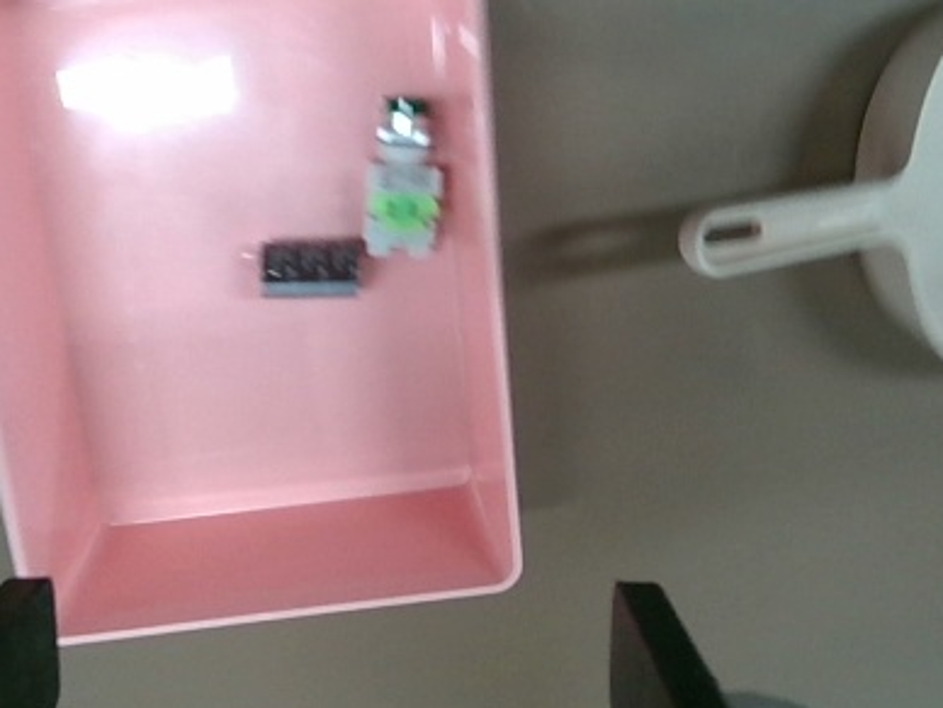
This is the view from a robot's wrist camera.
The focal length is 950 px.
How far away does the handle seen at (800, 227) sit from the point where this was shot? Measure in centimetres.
Depth: 46.2 cm.
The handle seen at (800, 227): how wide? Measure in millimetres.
I'd say 35 mm.
